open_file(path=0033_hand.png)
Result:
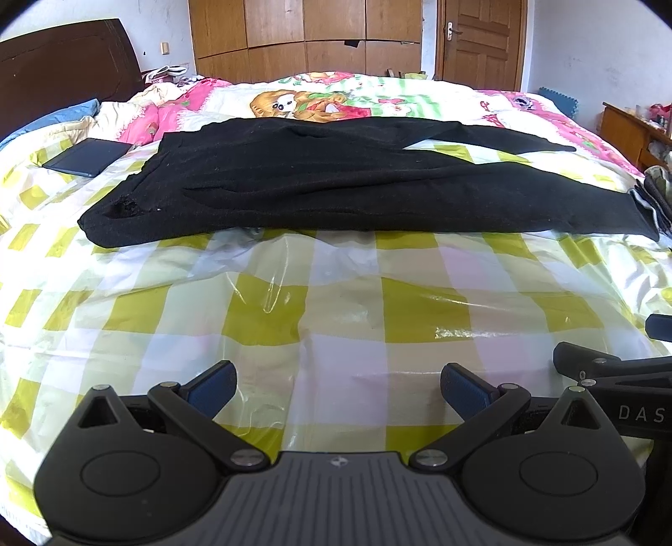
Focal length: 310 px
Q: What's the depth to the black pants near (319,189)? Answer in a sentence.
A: That's 12.8 inches.
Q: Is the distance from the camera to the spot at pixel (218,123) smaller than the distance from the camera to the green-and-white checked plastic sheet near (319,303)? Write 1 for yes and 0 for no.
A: 0
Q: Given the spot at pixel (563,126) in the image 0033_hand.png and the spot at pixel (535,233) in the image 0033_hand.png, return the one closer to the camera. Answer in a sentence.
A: It looks like the spot at pixel (535,233) in the image 0033_hand.png is nearer.
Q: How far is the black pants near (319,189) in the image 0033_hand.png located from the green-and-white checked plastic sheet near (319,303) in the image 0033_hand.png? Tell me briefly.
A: approx 6.3 inches
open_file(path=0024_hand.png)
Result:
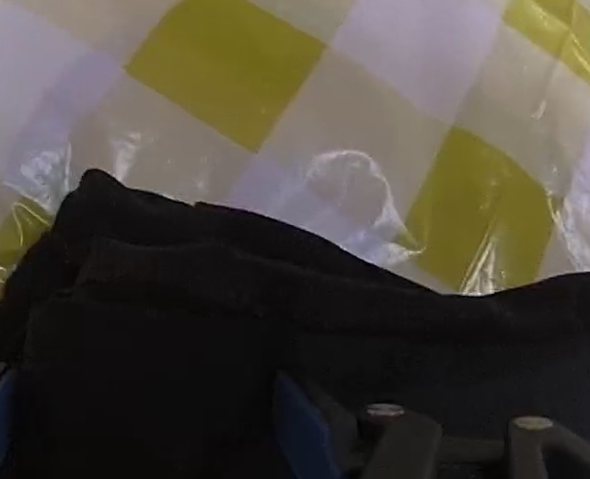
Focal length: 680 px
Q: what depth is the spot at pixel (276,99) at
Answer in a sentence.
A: It's about 9.5 inches away.
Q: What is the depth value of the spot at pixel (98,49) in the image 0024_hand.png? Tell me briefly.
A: Looks like 9.0 inches.
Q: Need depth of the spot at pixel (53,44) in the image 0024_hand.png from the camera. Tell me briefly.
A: Close to 8.8 inches.
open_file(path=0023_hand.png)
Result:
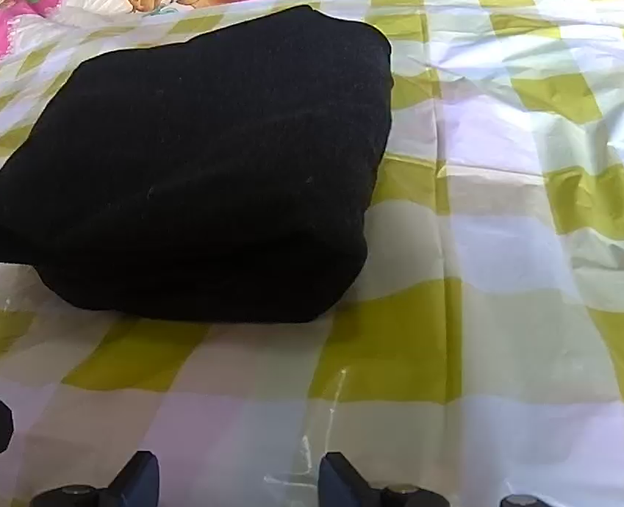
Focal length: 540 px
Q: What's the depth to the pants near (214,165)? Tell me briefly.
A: Somewhere near 8.7 inches.
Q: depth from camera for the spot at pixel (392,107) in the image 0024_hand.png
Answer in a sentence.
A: The camera is 9.9 inches from the spot at pixel (392,107) in the image 0024_hand.png.
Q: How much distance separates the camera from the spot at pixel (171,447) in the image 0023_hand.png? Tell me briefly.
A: Maybe 7.0 inches.
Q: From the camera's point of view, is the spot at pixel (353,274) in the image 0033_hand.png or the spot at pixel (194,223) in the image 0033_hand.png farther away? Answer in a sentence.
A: The spot at pixel (194,223) in the image 0033_hand.png, it's more distant.
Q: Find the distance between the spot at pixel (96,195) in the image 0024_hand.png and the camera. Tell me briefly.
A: Estimated at 7.6 inches.
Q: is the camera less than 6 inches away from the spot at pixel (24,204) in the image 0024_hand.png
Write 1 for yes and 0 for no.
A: 0
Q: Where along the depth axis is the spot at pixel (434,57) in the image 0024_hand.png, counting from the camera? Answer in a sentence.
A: I'd estimate 10.3 inches.
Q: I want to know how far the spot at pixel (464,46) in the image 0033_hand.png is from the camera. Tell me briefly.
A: About 79.0 inches.
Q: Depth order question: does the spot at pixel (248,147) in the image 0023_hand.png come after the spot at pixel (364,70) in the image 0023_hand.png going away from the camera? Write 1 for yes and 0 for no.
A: 0
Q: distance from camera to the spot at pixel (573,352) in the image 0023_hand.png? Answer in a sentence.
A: It's about 7.0 inches away.
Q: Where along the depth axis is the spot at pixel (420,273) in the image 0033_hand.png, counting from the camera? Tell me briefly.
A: Close to 9.5 inches.
